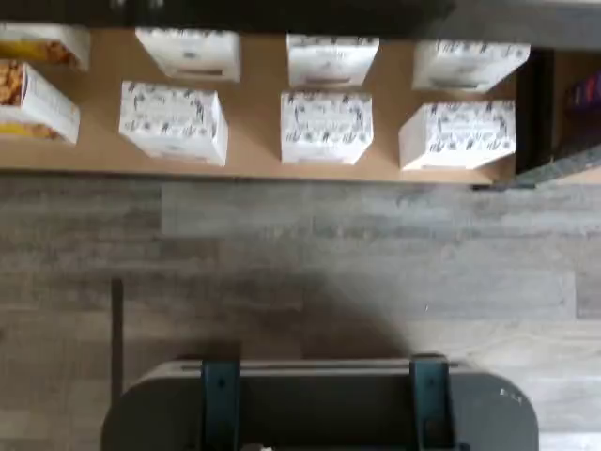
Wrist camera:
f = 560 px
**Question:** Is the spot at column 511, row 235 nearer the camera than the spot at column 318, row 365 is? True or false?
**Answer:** False.

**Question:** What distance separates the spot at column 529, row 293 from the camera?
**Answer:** 1001 mm.

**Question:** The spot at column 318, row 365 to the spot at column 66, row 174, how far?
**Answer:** 571 mm.

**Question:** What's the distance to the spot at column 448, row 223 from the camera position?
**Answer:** 997 mm.

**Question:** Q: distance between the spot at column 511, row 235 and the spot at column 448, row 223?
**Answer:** 113 mm.

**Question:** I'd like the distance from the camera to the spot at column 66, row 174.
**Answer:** 975 mm.

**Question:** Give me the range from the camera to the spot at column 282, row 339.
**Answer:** 982 mm.

